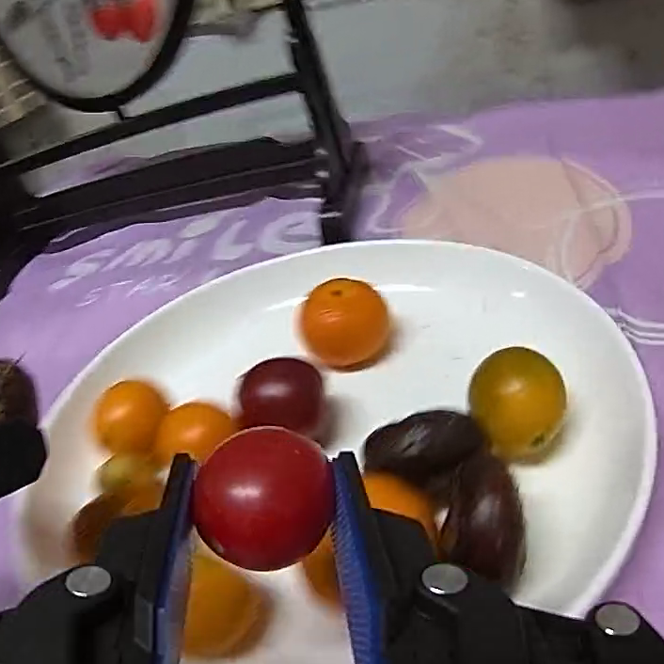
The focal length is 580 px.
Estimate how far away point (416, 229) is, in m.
0.368
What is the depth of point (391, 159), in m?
0.472
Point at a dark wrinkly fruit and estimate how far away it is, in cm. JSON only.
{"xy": [482, 535], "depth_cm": 14.4}
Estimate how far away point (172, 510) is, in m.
0.102
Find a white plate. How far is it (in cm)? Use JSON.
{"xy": [461, 302], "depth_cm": 28.1}
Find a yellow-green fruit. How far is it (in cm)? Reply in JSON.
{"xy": [518, 395], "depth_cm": 18.7}
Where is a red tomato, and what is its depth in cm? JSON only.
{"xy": [262, 498], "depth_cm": 10.5}
